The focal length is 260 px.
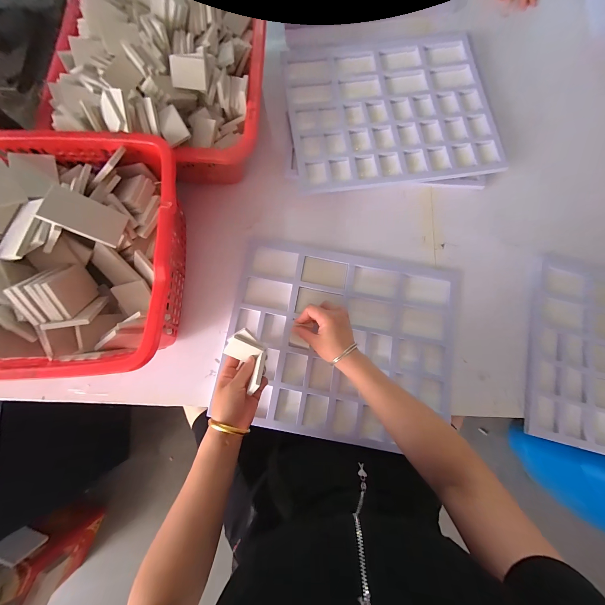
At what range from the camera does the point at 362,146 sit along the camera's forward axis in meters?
0.544

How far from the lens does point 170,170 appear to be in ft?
1.282

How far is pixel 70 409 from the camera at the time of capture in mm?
1111

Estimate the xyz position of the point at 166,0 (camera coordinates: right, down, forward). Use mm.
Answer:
(-205, -454, 396)

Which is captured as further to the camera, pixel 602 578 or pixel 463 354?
pixel 602 578

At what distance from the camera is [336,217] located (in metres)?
0.550

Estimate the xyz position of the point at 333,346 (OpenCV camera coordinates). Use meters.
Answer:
(0.049, 0.071, 0.424)

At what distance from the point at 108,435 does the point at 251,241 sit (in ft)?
4.207

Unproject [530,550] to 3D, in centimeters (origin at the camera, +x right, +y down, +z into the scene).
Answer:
(20.4, 22.2, 23.6)

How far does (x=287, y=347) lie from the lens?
0.496 metres

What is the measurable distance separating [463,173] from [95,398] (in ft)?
2.724

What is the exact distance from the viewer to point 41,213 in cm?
33.3

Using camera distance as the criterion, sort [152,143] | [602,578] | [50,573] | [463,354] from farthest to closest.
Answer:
[602,578] > [50,573] > [463,354] > [152,143]

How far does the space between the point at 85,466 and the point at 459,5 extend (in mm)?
1993

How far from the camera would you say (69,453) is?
1097mm

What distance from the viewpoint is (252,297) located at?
0.516 metres

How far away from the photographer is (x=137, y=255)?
39.8 cm

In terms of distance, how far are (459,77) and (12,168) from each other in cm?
83.5

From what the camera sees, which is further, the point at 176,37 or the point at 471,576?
the point at 176,37

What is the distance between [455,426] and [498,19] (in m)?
0.953

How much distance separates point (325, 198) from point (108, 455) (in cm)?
148.1

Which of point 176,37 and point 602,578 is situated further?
point 602,578

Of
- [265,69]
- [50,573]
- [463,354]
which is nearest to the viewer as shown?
[463,354]
